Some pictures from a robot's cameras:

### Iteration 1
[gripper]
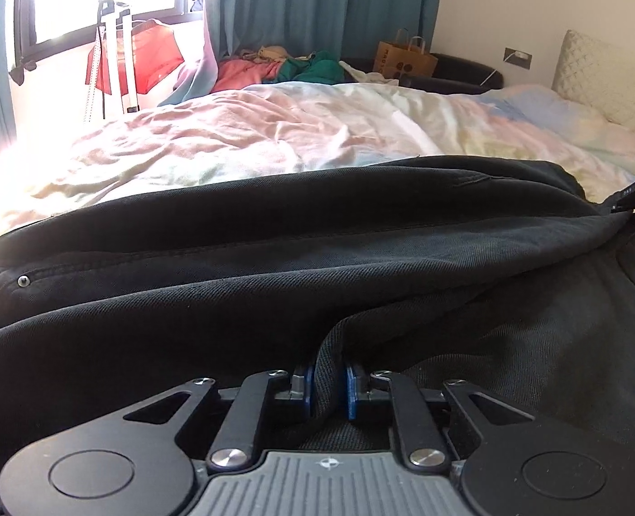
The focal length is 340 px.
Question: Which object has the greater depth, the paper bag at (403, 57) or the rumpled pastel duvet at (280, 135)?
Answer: paper bag


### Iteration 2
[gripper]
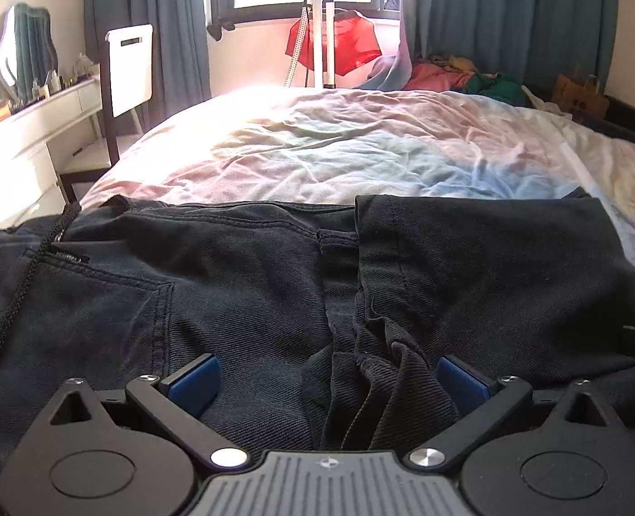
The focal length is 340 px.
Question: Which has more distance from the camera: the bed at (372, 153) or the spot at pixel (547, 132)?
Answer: spot at pixel (547, 132)

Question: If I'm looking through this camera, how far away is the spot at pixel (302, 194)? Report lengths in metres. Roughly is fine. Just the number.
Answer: 0.4

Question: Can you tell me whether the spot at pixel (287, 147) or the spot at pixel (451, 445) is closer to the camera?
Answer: spot at pixel (451, 445)

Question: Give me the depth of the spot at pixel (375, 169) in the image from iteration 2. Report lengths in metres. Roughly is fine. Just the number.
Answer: 0.4


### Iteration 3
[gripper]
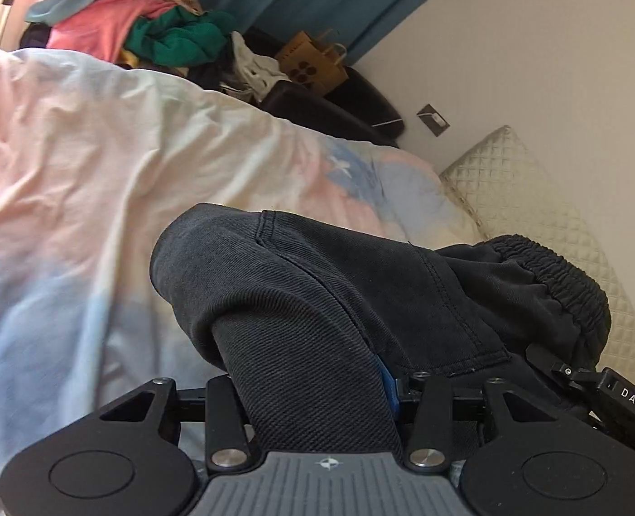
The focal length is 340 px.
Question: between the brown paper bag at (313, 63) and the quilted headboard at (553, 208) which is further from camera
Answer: brown paper bag

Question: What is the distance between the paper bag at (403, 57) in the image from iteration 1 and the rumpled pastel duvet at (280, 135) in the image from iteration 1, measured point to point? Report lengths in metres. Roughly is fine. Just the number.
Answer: 1.5

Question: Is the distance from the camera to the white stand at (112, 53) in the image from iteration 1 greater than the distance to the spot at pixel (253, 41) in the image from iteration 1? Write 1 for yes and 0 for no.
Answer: 0

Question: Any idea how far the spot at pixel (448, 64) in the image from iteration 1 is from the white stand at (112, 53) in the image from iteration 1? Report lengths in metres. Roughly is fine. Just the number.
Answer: 1.7

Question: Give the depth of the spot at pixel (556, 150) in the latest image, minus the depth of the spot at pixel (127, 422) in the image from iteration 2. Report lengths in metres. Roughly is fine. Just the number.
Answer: 1.0

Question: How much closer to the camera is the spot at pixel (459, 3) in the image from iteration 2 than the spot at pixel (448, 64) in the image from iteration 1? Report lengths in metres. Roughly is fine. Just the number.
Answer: 0.3

